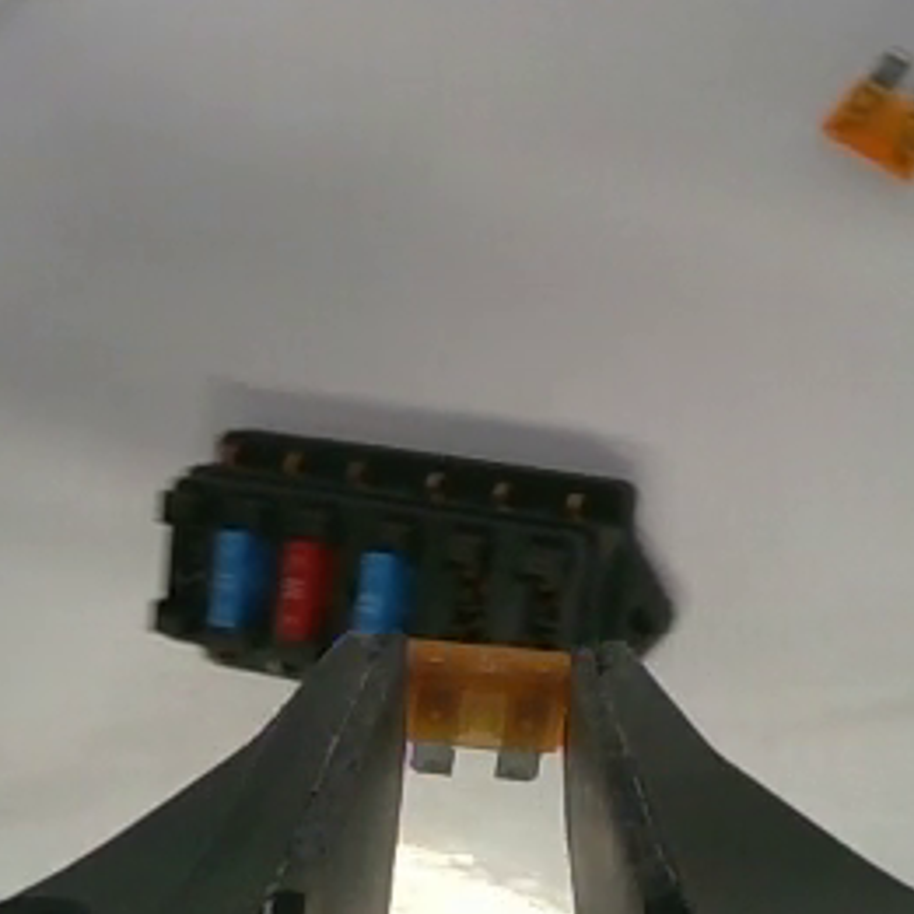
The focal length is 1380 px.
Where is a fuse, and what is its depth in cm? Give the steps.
Location: (302, 590)
Opposite edges: (298, 641), (309, 540)
Apparent size = sqrt((309 - 298)^2 + (641 - 540)^2) = 102 px
Real size ≈ 2.0 cm
Distance from the camera = focal length * real size / apparent size = 1380 * 2.0 / 102 = 27.1 cm
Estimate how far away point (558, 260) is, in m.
0.279
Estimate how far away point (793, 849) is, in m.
0.087
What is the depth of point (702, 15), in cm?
26.4
